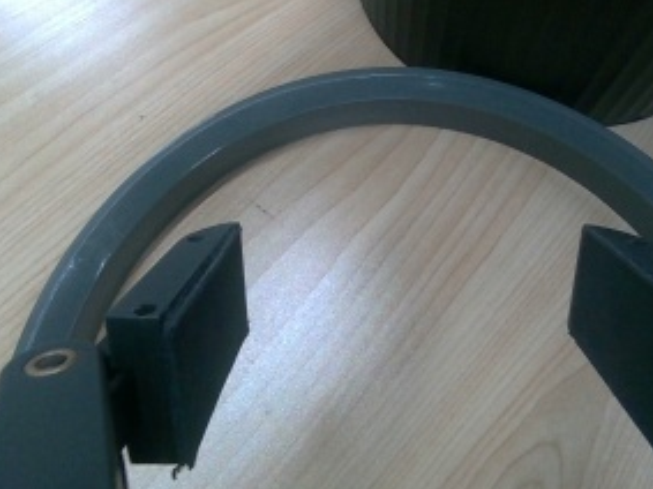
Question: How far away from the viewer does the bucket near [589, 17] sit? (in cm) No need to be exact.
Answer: 16 cm

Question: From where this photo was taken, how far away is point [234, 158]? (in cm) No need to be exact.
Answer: 21 cm

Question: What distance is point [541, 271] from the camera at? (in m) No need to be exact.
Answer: 0.19 m

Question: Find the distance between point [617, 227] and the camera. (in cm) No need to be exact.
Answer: 19 cm

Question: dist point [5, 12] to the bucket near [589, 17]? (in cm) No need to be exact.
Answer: 27 cm

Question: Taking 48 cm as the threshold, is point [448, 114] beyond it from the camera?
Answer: no

